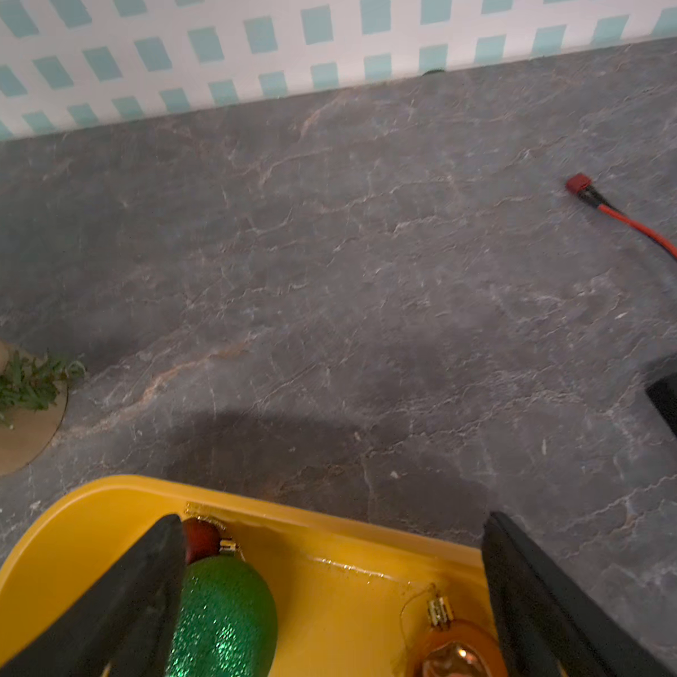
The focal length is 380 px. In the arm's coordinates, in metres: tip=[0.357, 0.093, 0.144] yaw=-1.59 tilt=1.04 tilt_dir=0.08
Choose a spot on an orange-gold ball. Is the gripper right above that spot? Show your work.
Orange-gold ball: at (450, 654)
Going straight down, the gripper lands at: (383, 567)
Offset right in the picture ≈ 0.027 m
Offset up in the picture ≈ -0.029 m
Picture right, in the arm's axes = (cos(yaw), sin(yaw)) = (cos(-1.59), sin(-1.59)) = (-0.019, -1.000)
Picture up, in the arm's axes = (-sin(yaw), cos(yaw)) = (1.000, -0.019)
Move = offset right · picture right + offset up · picture up = 0.027 · (-0.019, -1.000) + (-0.029) · (1.000, -0.019) = (-0.030, -0.026) m
New position = tip + move = (0.357, 0.093) + (-0.030, -0.026) = (0.327, 0.067) m
Length of the move = √((-0.030)² + (-0.026)²) = 0.040 m
Lined up (within 0.02 m)? 0.040 ≥ 0.02, so no
